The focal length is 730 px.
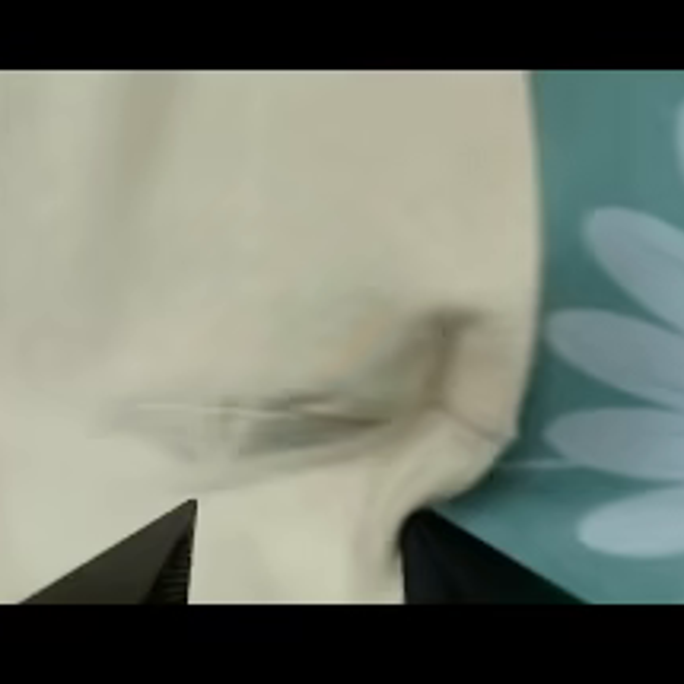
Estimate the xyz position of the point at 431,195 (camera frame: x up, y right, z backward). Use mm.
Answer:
(30, 18, -152)

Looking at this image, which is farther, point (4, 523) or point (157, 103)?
point (4, 523)

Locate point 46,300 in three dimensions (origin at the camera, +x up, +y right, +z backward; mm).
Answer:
(12, -84, -202)

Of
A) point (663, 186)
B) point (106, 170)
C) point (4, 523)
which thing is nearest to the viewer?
point (663, 186)

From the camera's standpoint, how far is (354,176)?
0.156 m

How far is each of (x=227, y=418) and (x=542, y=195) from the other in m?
0.095

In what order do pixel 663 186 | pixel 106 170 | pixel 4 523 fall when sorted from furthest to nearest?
1. pixel 4 523
2. pixel 106 170
3. pixel 663 186

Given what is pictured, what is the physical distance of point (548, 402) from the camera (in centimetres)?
15.8

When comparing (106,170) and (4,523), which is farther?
(4,523)

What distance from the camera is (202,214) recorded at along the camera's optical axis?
0.172 m

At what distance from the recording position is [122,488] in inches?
8.68

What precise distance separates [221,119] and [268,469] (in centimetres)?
9.0

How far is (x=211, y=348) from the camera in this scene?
0.602 feet

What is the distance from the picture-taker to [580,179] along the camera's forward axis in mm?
139

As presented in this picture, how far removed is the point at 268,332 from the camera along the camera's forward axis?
175 millimetres

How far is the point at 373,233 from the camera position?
15.8cm

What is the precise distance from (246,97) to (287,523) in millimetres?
110

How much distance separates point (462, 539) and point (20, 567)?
0.573 feet

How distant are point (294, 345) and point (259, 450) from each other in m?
0.035

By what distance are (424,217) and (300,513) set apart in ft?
0.289

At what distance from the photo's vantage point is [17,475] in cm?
23.7

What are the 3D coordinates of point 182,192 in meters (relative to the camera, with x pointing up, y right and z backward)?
(0.035, -0.038, -0.172)

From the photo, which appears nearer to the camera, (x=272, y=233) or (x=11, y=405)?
(x=272, y=233)
